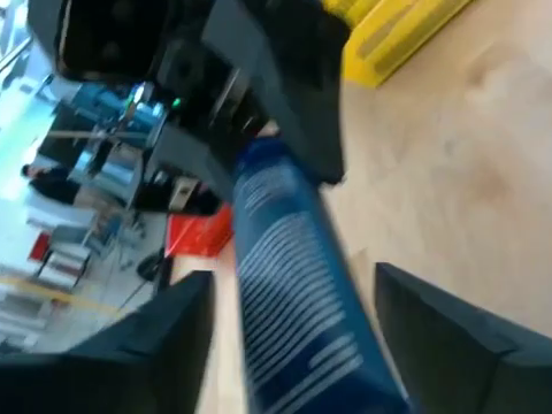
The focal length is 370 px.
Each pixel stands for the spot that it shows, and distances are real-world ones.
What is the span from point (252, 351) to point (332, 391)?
0.076 feet

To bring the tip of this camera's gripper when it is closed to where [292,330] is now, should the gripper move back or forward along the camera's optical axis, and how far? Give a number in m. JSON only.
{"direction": "back", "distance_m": 0.034}

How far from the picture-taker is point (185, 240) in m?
0.42

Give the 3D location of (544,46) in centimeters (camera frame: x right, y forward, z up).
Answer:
(14.7, 21.2, 8.8)

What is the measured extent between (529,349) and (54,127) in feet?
16.06

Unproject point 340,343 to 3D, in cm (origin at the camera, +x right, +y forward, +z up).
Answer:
(1.2, 6.8, -2.5)

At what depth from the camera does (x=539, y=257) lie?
0.17m

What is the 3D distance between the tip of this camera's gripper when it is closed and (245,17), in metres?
0.09

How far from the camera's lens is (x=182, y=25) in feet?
0.52

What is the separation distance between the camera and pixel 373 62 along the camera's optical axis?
12.04 inches

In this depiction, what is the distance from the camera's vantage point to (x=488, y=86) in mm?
232

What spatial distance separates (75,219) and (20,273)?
81.8 cm

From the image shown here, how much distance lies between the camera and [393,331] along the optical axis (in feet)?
0.31

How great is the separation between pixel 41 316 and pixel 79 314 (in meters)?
0.39

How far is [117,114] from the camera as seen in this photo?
14.866 ft

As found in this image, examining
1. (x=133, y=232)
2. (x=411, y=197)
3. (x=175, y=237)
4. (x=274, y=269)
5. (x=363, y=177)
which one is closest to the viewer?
(x=274, y=269)

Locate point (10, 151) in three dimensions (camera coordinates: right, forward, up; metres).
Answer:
(-2.915, 3.922, 0.614)

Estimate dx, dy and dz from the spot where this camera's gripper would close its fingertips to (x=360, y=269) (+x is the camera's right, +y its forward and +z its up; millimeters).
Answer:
(52, 144, -22)

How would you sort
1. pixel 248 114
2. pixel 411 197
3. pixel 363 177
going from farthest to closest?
pixel 363 177, pixel 411 197, pixel 248 114

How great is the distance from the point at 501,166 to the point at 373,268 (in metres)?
0.09

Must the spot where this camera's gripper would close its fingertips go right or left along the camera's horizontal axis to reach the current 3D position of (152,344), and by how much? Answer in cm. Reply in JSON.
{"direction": "left", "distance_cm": 2.5}

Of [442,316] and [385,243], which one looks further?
[385,243]

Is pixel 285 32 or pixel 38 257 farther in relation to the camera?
pixel 38 257

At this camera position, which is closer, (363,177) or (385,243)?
(385,243)

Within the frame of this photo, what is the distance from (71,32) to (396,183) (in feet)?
0.68

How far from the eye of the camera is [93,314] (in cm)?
420.8

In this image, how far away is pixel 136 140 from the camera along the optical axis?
465.4 cm
